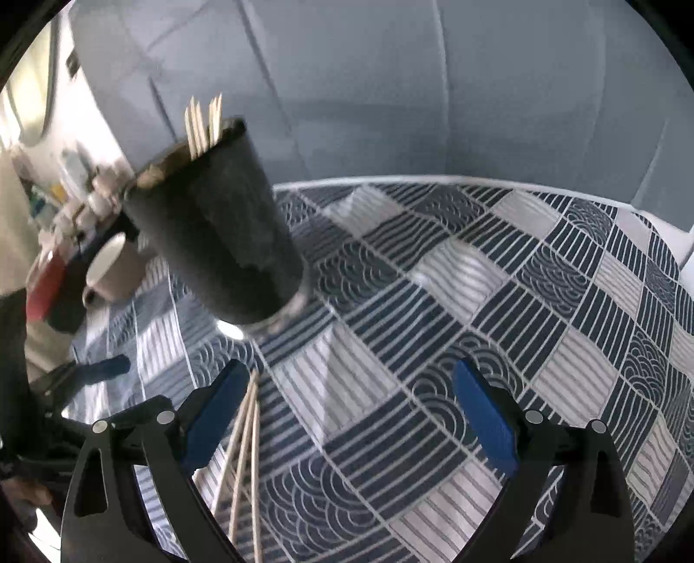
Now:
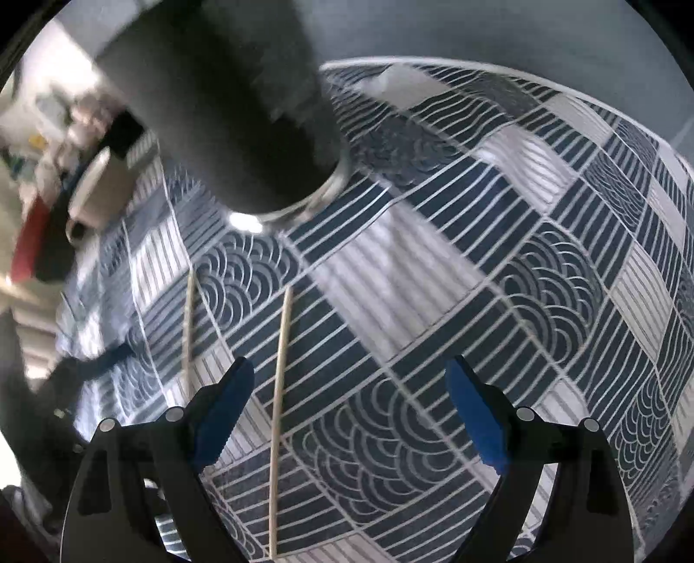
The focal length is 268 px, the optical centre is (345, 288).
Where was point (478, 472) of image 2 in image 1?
[394, 530]
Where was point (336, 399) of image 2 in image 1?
[284, 465]
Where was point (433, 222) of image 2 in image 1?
[363, 340]
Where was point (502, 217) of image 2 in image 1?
[424, 331]
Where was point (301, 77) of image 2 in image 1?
[266, 229]
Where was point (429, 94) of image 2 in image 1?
[383, 218]
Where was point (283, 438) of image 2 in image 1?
[244, 489]
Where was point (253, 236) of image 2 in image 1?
[233, 341]
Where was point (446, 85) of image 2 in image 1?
[400, 205]
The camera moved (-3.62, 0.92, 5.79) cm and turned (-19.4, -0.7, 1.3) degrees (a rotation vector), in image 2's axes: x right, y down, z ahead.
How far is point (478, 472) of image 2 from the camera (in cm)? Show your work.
In image 1: (394, 530)
Lens distortion: too large to triangulate
Estimated depth ≈ 10.7 cm
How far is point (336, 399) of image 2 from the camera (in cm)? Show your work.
In image 1: (284, 465)
Lens distortion: too large to triangulate
Estimated depth ≈ 13.7 cm
